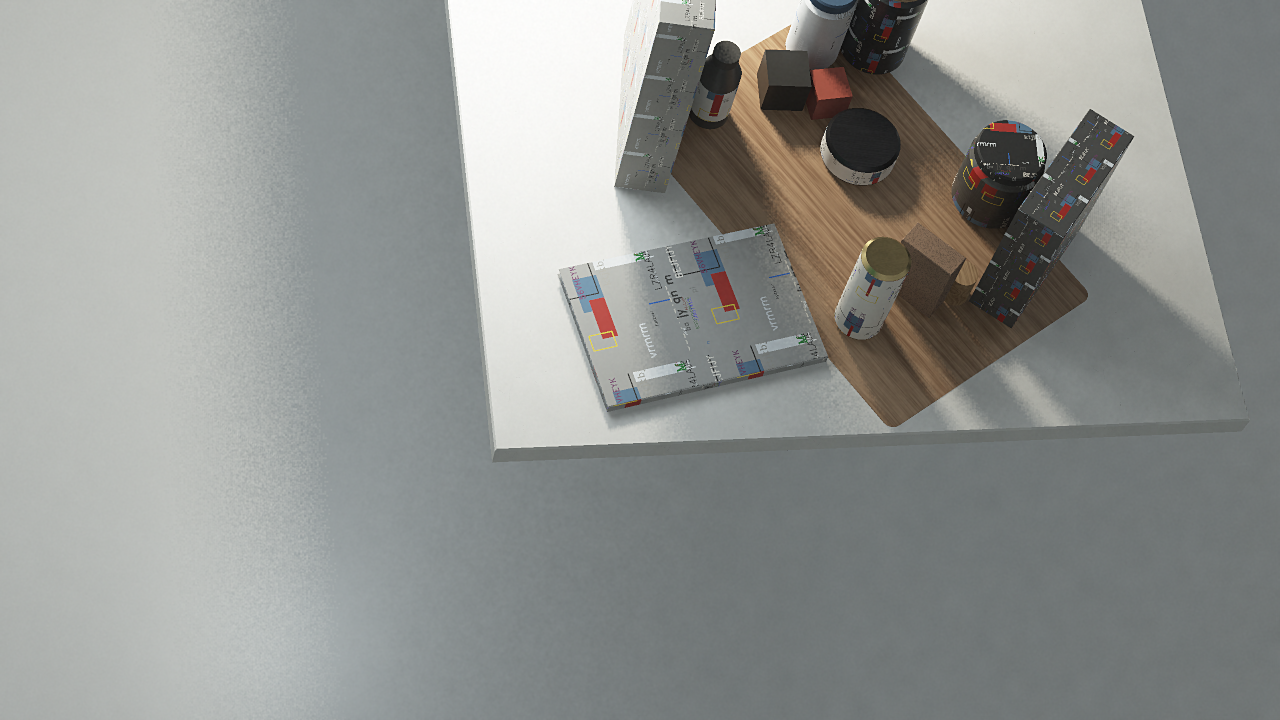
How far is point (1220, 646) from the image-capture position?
3483 mm

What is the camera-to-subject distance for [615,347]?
2.670 meters

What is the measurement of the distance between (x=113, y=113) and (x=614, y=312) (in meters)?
1.208

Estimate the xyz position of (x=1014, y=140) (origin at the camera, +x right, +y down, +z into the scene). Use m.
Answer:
(0.405, -0.238, 2.765)

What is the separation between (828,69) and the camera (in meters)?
2.848

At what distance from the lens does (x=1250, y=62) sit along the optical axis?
3.976 meters

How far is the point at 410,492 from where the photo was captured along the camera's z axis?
11.173 feet

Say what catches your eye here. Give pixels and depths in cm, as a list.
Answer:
- cylinder [962,284]: 273.4 cm

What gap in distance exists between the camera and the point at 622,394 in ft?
8.678

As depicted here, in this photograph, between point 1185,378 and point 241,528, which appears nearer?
point 1185,378

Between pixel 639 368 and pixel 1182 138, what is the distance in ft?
4.972

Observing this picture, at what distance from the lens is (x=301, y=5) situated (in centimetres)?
375.2

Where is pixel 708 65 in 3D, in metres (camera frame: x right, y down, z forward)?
(0.074, -0.318, 2.759)

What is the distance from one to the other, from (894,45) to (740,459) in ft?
2.723

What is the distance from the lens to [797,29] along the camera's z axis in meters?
2.848

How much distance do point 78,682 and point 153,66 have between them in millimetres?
941

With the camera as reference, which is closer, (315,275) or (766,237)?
(766,237)

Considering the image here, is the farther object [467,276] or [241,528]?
[467,276]
